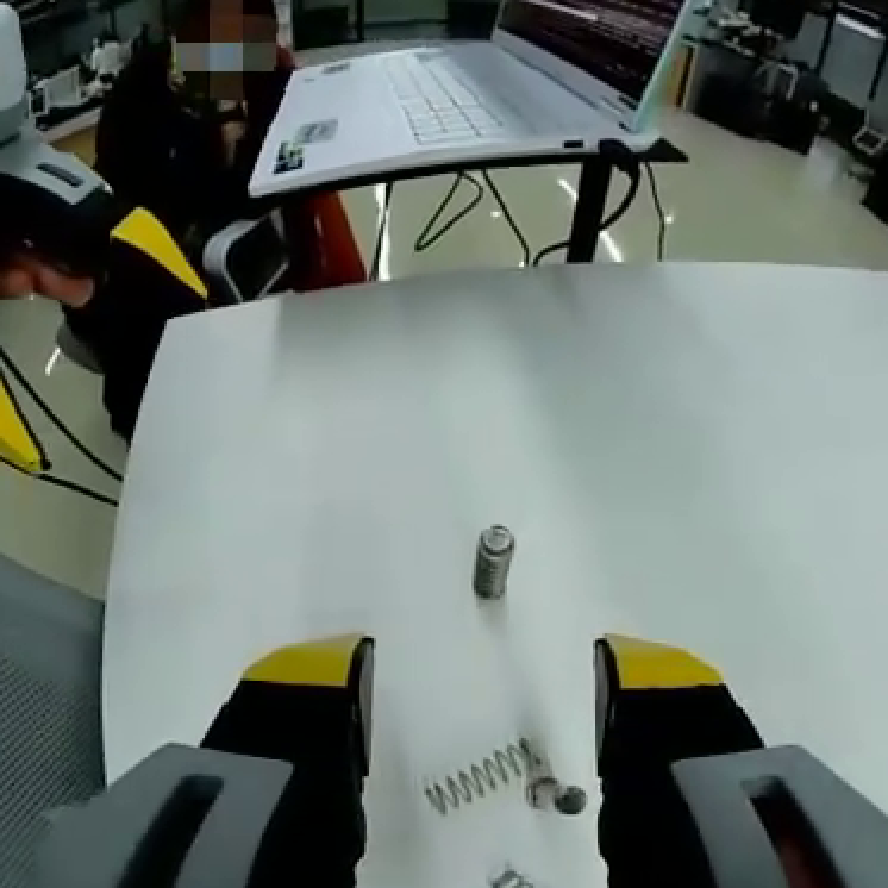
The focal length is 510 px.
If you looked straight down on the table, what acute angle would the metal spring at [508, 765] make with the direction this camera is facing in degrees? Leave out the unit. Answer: 63
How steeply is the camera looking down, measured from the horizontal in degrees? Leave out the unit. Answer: 53
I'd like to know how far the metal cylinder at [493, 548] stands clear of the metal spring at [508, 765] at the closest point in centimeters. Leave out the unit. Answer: 7.2
